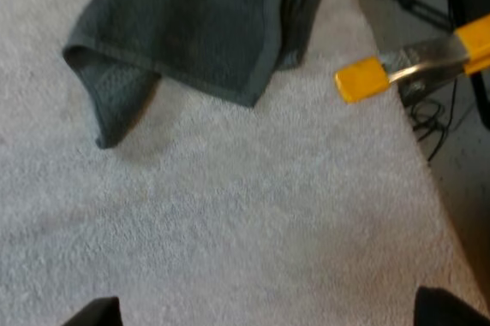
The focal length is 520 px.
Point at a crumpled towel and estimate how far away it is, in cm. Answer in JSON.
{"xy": [192, 33], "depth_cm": 39.6}
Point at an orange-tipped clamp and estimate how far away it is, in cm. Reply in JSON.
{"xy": [413, 61], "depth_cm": 37.8}
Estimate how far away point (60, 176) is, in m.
0.395
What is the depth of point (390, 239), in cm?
35.0
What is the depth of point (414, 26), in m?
1.006
